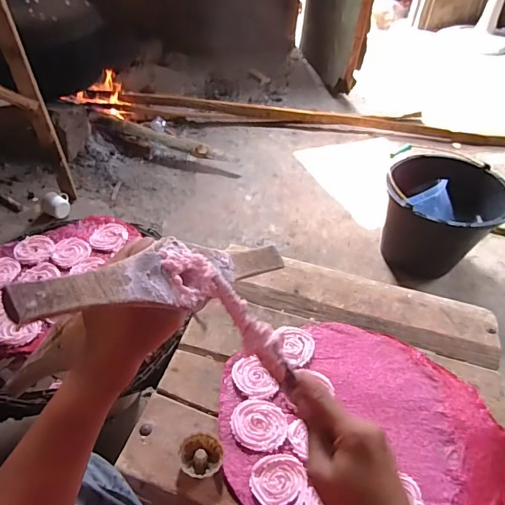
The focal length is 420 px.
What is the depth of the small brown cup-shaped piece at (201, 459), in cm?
57.5
